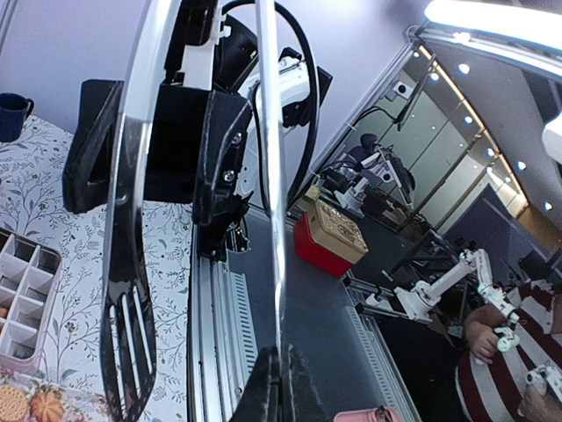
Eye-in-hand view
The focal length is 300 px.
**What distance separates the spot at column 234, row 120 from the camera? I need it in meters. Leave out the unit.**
0.132

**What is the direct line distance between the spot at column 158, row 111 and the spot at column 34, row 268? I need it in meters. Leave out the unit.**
0.336

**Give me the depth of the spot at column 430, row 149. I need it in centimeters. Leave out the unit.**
435.0

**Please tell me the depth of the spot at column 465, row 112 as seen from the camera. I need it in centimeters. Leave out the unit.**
405.4

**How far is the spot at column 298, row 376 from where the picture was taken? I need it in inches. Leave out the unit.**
2.9

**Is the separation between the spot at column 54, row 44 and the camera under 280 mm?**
No.

